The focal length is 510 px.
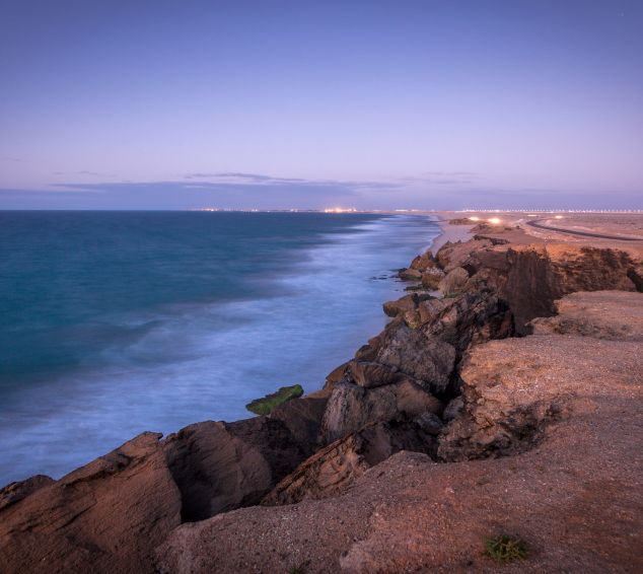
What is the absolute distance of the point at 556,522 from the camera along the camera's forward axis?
5125 millimetres

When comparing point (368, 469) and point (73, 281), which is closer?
point (368, 469)

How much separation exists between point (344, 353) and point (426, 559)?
17.8 m

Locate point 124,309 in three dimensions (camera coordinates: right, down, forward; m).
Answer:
(-13.12, 1.52, 34.16)

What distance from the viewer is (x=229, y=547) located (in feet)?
19.9

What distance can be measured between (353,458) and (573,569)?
3.75m

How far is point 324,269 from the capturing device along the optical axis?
53.7 metres

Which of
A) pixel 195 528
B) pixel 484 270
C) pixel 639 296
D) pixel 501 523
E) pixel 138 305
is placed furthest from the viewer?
pixel 138 305

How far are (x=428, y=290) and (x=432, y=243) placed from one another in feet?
131

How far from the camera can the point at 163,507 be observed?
7.43 metres

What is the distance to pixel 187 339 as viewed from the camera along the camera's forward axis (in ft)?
87.1

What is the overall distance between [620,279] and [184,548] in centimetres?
1581

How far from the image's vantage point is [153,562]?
678 cm

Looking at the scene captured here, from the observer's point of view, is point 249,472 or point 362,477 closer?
point 362,477

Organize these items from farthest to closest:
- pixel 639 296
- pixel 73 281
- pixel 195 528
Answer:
pixel 73 281 → pixel 639 296 → pixel 195 528

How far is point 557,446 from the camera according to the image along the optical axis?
256 inches

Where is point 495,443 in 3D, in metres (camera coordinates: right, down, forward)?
(2.56, 2.31, 7.57)

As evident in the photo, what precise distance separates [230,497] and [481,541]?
4.47m

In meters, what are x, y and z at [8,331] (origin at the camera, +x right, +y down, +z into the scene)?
(-16.71, 2.36, 27.44)

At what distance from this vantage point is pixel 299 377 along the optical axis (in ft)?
66.1

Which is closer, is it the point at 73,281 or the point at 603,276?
the point at 603,276

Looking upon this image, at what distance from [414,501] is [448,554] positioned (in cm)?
96

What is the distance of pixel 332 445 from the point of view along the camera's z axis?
833 cm
